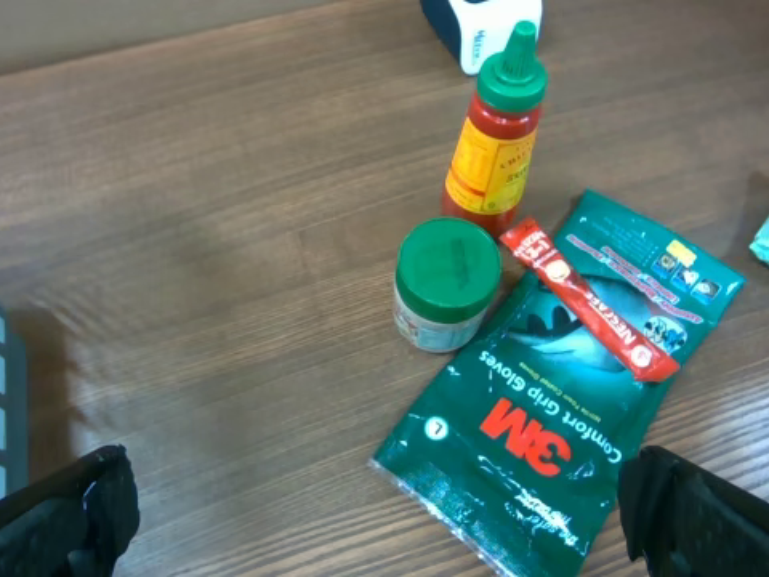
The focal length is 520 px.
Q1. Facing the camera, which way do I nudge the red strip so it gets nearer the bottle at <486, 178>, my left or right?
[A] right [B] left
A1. [A] right

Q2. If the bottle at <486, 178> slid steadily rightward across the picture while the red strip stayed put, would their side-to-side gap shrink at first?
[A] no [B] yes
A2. [B] yes

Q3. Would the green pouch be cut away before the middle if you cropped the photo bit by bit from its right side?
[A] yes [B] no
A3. [A] yes

